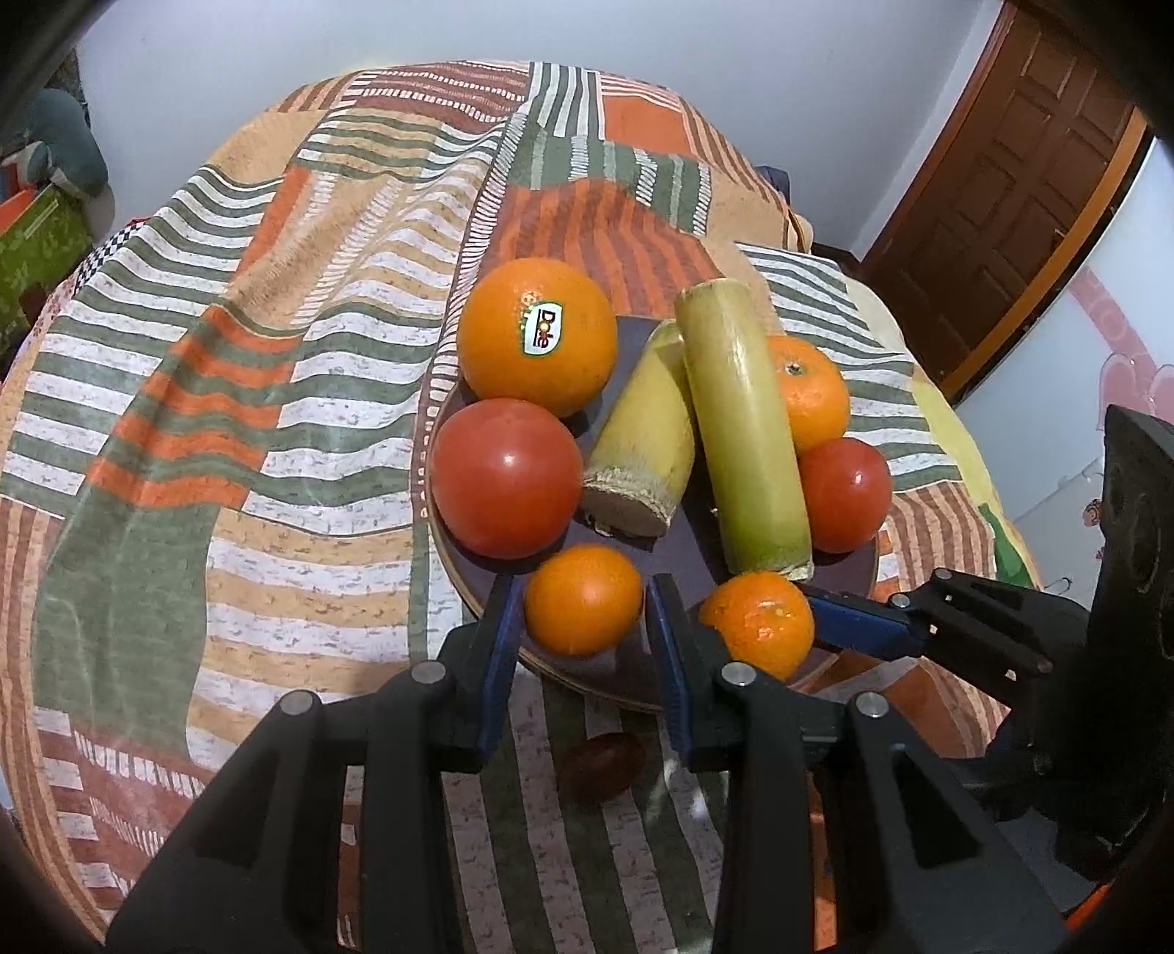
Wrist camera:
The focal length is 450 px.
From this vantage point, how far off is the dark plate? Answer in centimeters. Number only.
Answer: 12.6
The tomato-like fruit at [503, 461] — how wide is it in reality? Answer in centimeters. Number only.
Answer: 4.5
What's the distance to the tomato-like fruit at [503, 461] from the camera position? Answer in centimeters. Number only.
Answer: 12.1
